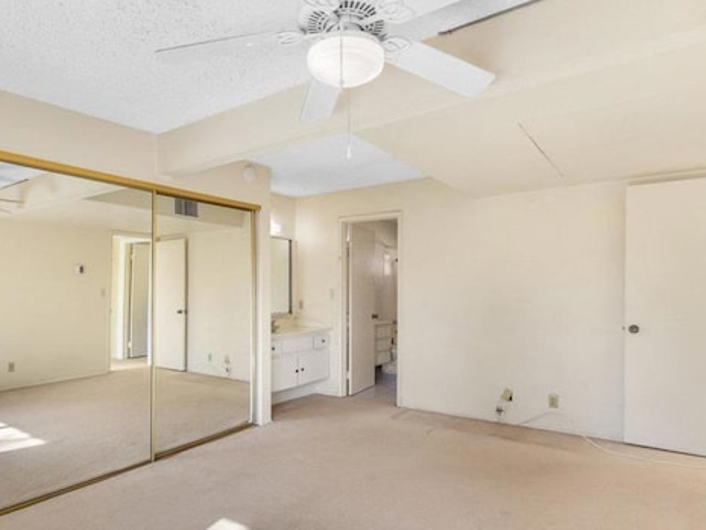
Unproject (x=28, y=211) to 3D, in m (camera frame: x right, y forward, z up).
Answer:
(-2.10, 2.69, 0.34)

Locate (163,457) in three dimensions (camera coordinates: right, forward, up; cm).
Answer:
(-143, 312, -145)

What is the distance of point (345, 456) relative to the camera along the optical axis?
321 cm

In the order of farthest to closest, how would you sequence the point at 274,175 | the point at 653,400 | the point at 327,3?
the point at 274,175 > the point at 653,400 > the point at 327,3

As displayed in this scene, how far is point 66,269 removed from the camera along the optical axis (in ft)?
10.0

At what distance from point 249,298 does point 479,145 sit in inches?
93.0

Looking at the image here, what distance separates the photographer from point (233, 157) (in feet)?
9.63

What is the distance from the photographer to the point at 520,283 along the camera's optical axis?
418cm

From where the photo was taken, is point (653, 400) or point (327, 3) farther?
point (653, 400)

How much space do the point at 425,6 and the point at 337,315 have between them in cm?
406

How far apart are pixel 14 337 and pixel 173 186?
4.96ft

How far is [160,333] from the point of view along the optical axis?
336cm

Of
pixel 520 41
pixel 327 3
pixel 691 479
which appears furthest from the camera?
pixel 691 479

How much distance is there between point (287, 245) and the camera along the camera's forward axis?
5429 millimetres

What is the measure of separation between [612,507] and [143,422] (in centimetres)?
316

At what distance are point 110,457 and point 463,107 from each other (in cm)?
323

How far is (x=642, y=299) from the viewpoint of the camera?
3.58 meters

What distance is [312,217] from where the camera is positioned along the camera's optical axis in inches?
213

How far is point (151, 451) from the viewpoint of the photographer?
121 inches

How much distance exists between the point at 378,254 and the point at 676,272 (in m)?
3.33

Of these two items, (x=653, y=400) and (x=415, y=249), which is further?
(x=415, y=249)

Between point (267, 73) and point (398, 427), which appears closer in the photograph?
point (267, 73)

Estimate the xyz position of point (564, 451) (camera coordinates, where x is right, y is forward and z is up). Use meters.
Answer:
(1.62, 3.42, -1.45)
